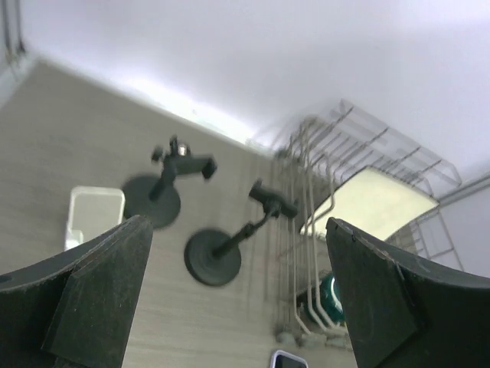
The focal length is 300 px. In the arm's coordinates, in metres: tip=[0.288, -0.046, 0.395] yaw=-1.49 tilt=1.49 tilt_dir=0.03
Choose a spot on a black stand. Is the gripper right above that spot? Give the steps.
Black stand: pixel (211, 254)
Where the gripper would land: (106, 333)
Offset right in the image ≈ 0.147 m
Offset up in the image ≈ 0.138 m
Image right, in the arm's axes = (cos(yaw), sin(yaw)) = (cos(-1.49), sin(-1.49)) = (0.081, -0.997)
Image up, in the arm's axes = (-sin(yaw), cos(yaw)) = (0.997, 0.081)
Move = offset right * image right + offset up * image up = 0.147 * (0.081, -0.997) + 0.138 * (0.997, 0.081) = (0.149, -0.135) m
New position = tip + move = (0.288, -0.046) + (0.149, -0.135) = (0.437, -0.181) m
Length of the move = sqrt(0.149^2 + (-0.135)^2) = 0.201 m
Lined up (within 0.02 m)? 0.201 >= 0.02, so no
